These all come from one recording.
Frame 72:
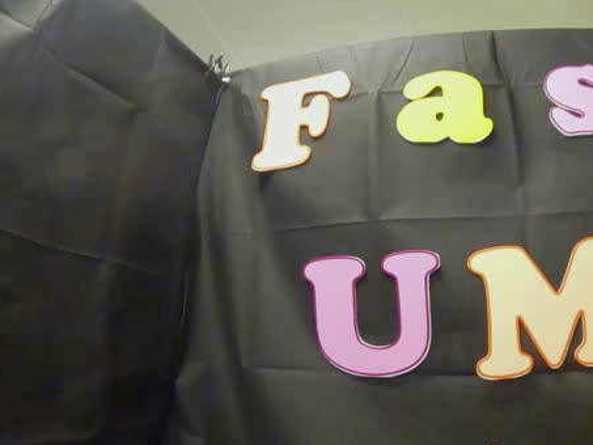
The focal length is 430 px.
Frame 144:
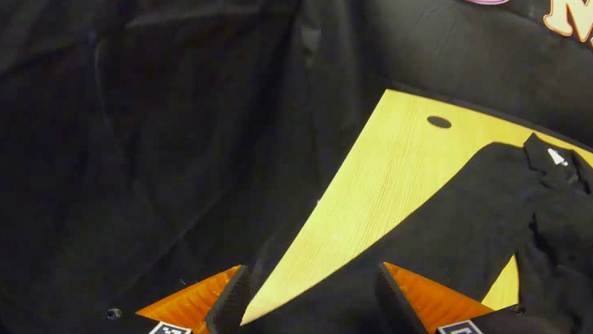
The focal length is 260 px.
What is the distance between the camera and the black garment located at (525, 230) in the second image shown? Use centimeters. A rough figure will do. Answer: 21cm
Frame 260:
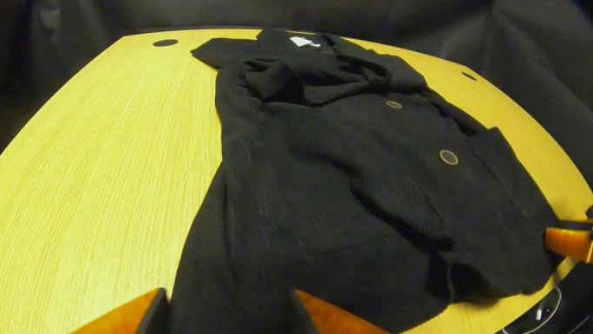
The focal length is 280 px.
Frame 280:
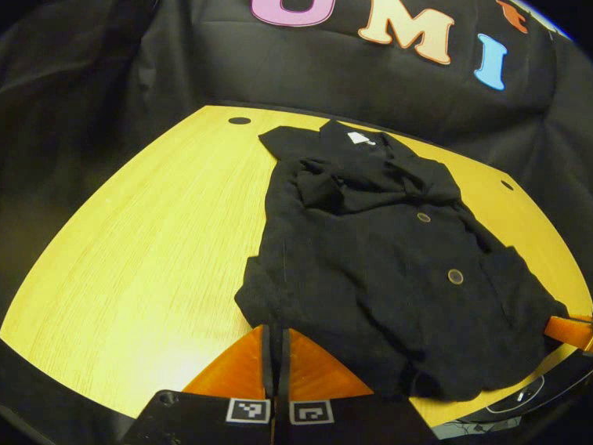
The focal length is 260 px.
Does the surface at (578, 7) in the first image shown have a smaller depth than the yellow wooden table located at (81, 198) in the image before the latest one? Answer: No
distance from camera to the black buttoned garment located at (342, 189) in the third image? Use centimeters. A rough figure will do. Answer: 19cm
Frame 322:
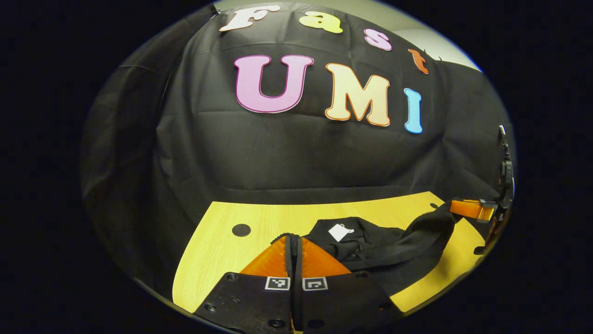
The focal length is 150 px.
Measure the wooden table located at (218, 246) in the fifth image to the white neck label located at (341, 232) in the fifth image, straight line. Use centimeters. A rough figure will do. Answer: 32cm
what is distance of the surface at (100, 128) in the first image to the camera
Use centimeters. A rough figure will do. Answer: 79cm
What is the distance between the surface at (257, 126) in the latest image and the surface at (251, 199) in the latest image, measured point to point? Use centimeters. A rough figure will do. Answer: 37cm
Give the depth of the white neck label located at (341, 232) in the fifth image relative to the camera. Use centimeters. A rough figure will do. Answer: 35cm
